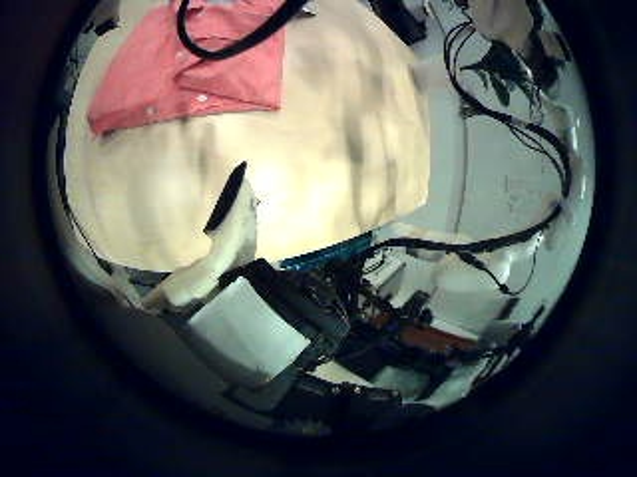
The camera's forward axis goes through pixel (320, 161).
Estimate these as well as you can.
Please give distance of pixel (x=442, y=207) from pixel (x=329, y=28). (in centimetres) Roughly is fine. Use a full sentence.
In the real scene, pixel (x=442, y=207) and pixel (x=329, y=28) are separated by 128 centimeters, point to point.
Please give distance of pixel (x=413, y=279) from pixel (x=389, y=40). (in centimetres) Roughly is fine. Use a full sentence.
In the real scene, pixel (x=413, y=279) and pixel (x=389, y=40) are separated by 173 centimeters, point to point.
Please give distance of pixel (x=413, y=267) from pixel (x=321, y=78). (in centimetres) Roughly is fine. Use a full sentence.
In the real scene, pixel (x=413, y=267) and pixel (x=321, y=78) are separated by 156 centimeters, point to point.
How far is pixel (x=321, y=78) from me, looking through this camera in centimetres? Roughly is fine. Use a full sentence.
The estimated depth of pixel (x=321, y=78) from the camera is 28 centimeters.
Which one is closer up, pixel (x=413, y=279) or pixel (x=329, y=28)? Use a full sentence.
Between pixel (x=329, y=28) and pixel (x=413, y=279), the nearer to the camera turns out to be pixel (x=329, y=28).
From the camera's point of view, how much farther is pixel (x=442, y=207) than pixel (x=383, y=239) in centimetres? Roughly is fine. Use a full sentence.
Along the viewing axis, pixel (x=442, y=207) lies beyond pixel (x=383, y=239) by 46 centimeters.
